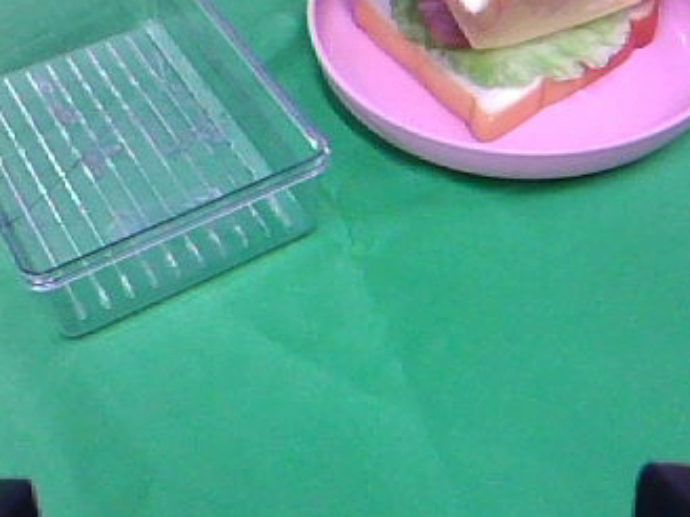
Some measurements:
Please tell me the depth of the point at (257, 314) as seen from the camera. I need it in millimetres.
Maybe 435 millimetres.
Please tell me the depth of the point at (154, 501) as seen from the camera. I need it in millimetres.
Maybe 382 millimetres.
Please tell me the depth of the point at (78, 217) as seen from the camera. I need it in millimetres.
Maybe 469 millimetres.
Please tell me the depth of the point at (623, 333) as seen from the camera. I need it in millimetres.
Maybe 428 millimetres.
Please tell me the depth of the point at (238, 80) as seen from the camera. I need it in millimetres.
Maybe 488 millimetres.
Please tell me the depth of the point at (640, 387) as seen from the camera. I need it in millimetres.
Maybe 412 millimetres.
